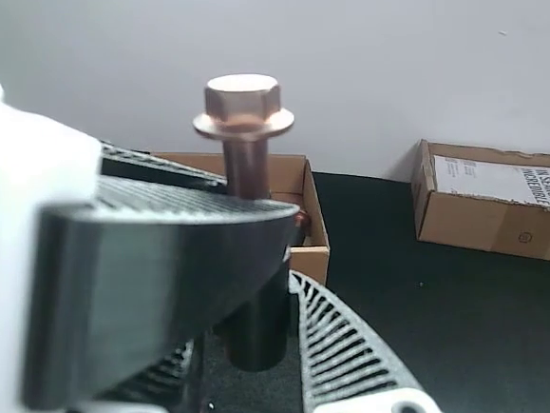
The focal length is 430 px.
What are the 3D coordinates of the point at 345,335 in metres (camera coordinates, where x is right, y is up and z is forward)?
(0.016, -0.030, 0.102)

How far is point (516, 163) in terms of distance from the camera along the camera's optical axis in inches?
17.49

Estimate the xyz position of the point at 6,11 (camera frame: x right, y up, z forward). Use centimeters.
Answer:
(-29.2, 21.1, 46.4)

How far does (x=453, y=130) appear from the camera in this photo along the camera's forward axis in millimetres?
452

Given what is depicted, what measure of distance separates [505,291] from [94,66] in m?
0.460

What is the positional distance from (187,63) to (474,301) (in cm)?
35.6

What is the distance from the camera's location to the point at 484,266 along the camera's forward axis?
0.352m

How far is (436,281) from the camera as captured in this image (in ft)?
1.106

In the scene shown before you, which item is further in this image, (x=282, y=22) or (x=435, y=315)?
(x=282, y=22)

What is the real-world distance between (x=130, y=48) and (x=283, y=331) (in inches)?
16.79

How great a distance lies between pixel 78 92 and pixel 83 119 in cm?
3.3

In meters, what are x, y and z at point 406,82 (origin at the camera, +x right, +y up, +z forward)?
(0.131, 0.124, 0.436)

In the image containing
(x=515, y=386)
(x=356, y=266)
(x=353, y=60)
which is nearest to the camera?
(x=515, y=386)

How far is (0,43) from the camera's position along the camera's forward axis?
1.584ft

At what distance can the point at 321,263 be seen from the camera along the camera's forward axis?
0.307 m

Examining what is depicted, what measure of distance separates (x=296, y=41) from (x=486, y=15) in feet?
0.568

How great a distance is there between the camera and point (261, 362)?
0.414 feet

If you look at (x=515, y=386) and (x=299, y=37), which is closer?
(x=515, y=386)

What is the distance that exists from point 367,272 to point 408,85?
205mm

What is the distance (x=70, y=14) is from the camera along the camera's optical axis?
0.454 m

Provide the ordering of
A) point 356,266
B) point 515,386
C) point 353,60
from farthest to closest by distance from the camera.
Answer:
point 353,60
point 356,266
point 515,386

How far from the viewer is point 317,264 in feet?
1.009

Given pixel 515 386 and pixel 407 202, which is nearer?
pixel 515 386
